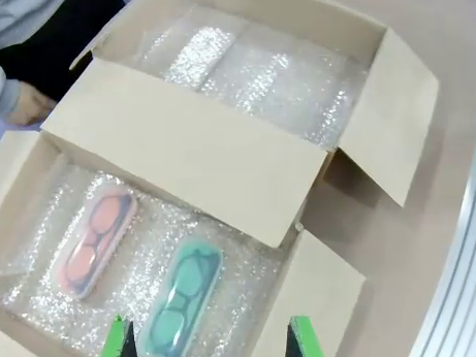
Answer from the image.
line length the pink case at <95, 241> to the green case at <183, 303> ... 154 millimetres
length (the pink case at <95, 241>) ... 163 millimetres
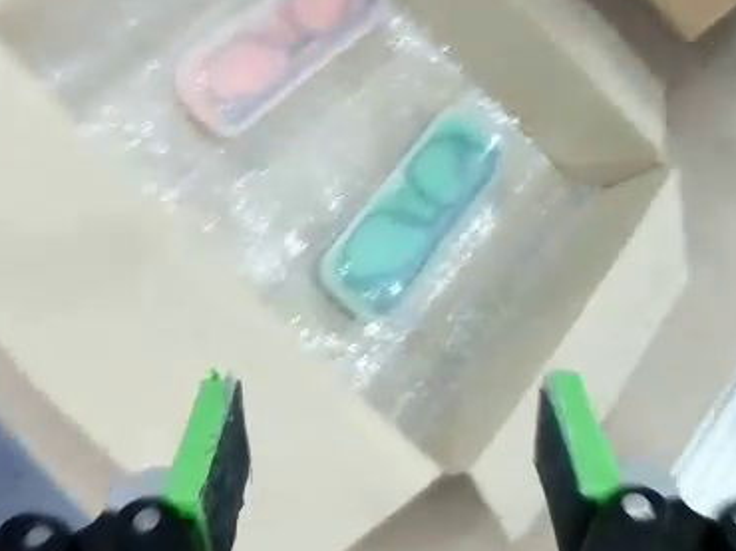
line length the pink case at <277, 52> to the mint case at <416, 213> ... 147 millimetres
